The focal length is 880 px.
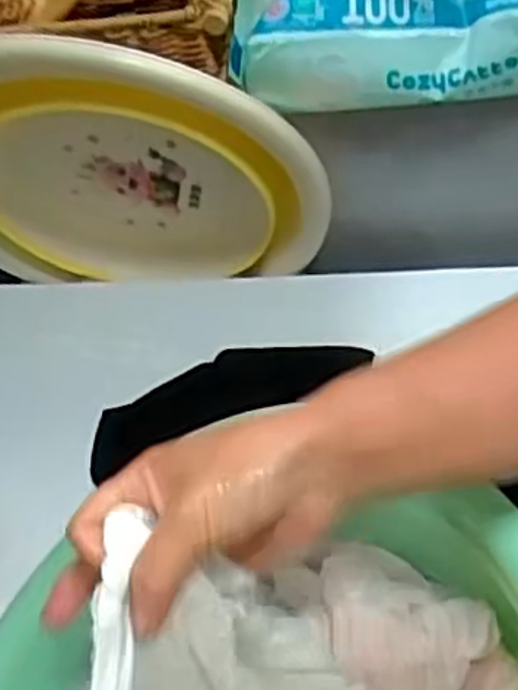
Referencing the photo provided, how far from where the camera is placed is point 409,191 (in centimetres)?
67.2

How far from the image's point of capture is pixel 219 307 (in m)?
0.683

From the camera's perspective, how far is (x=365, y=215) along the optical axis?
0.689 metres

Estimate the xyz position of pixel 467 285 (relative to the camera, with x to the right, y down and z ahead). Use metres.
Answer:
(0.159, -0.045, 0.656)

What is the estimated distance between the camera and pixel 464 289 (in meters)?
0.656

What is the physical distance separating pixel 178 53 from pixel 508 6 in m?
0.213

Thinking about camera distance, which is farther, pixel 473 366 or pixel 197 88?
pixel 197 88

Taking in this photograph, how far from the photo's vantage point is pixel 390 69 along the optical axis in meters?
0.544

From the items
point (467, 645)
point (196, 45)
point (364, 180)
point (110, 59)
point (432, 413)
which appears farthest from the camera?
point (364, 180)

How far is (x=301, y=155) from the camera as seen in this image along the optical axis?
1.893 ft

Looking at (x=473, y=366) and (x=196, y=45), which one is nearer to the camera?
(x=473, y=366)

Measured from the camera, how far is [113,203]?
2.199ft

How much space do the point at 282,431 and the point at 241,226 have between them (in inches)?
13.68

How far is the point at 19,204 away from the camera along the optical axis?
69.4 centimetres

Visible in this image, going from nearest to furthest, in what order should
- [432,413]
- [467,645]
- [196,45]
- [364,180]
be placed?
[432,413]
[467,645]
[196,45]
[364,180]

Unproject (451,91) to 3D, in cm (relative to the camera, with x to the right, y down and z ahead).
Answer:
(12.1, -15.7, 54.4)

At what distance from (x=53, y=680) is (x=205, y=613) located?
207 mm

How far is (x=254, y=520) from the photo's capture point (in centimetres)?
34.2

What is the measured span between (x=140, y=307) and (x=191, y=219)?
0.078m

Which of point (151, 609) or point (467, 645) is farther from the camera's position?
point (467, 645)

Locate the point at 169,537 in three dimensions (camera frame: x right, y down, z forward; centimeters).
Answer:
(-3.3, 7.5, 34.2)

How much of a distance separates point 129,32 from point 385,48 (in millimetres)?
166

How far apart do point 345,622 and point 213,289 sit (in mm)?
318
